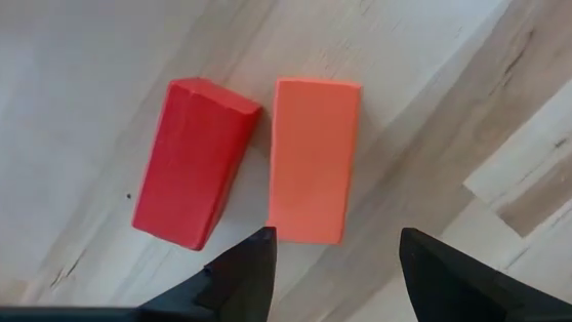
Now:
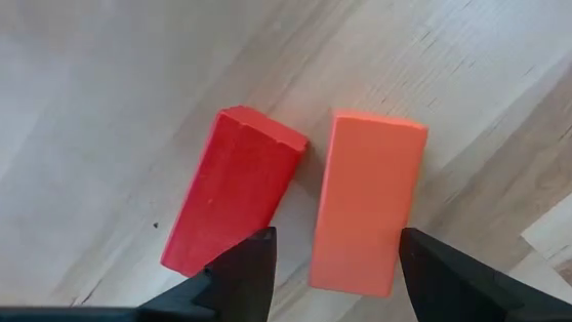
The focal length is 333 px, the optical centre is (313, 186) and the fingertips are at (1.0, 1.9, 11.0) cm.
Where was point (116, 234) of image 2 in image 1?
[93, 206]
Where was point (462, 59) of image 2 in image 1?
[397, 23]
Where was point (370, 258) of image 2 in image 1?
[320, 208]
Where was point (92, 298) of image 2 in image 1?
[78, 267]
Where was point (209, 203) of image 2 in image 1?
[170, 168]
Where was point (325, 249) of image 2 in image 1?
[280, 205]
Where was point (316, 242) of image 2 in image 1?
[271, 200]
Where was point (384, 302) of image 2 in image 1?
[346, 252]
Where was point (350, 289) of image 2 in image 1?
[306, 240]
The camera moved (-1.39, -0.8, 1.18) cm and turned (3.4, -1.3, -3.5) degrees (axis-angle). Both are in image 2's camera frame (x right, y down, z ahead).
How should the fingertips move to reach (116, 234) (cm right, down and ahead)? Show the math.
Same point in image 1: (93, 206)
Lens distortion: small
Corrected for the turn = (93, 206) rotated by (-3.4, 1.3, 3.5) degrees = (101, 212)
Disparity in y = 212 - 234 = -22 px
Pixels from centre = 212 - 186 = 26 px
Depth = (focal length × move down - pixels from centre × move ahead) / disparity = (333 × (-0.8) - 26 × 1.18) / (-22) = (-266.4 - 30.68) / (-22) = -297.08 / (-22) = 13.5 cm
Right of the camera = (x - centre x) × depth / focal length = (116 - 313) × 13.5 / 333 = -8.0 cm
Down from the camera = (y - centre y) × depth / focal length = (234 - 186) × 13.5 / 333 = 1.9 cm
Offset = (right, down, depth) - fingertips = (-8.0, 1.9, 13.5) - (1.0, 1.9, 11.0) = (-9.0, 0.0, 2.5) cm
Is that point where the fingertips would close? no
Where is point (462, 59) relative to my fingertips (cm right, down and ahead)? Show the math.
Same point in image 1: (397, 23)
Lens distortion: small
Corrected for the turn = (397, 23) rotated by (-3.4, 1.3, 3.5) degrees = (412, 51)
Disparity in x = 412 - 462 = -50 px
Pixels from centre = 412 - 313 = 99 px
Depth = (focal length × move right - pixels from centre × move ahead) / disparity = (333 × (-1.39) - 99 × 1.18) / (-50) = (-462.87 - 116.82) / (-50) = -579.69 / (-50) = 11.6 cm
Right of the camera = (x - centre x) × depth / focal length = (462 - 313) × 11.6 / 333 = 5.2 cm
Down from the camera = (y - centre y) × depth / focal length = (59 - 186) × 11.6 / 333 = -4.4 cm
Offset = (right, down, depth) - fingertips = (5.2, -4.4, 11.6) - (1.0, 1.9, 11.0) = (4.2, -6.3, 0.6) cm
Is that point where the fingertips would close? no
